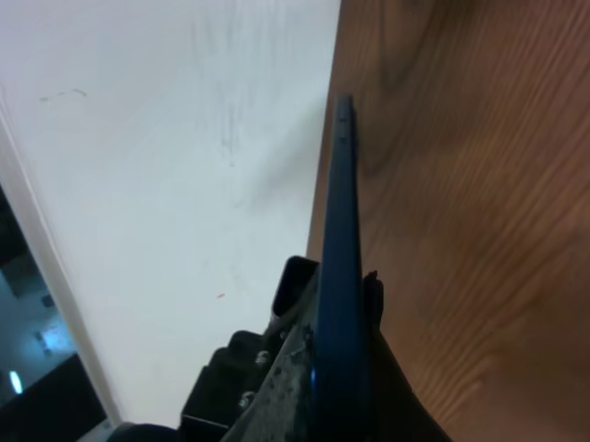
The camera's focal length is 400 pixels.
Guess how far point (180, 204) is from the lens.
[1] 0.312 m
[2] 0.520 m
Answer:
[2]
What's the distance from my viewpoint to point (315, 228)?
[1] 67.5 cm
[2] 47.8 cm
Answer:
[1]
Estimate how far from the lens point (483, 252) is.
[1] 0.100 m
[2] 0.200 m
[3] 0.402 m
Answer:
[3]
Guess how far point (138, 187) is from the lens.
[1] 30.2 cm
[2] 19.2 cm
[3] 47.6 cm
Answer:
[3]
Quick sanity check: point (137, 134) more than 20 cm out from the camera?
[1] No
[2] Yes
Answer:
[2]
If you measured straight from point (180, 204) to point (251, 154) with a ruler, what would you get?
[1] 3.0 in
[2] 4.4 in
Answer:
[2]
